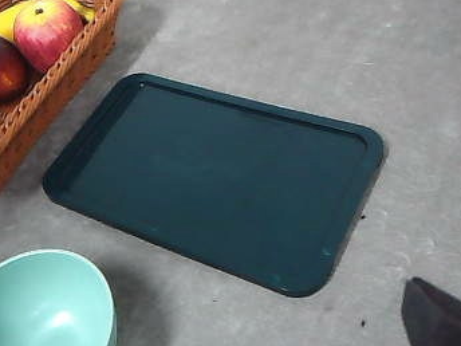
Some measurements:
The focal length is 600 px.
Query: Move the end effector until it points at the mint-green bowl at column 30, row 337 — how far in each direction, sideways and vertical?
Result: left by 11.1 centimeters, then down by 21.4 centimeters
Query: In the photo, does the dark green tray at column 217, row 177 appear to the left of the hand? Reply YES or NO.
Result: NO
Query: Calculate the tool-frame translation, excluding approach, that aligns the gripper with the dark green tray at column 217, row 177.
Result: right by 3.1 centimeters, then down by 13.0 centimeters
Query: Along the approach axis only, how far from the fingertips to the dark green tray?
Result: 36.2 centimeters
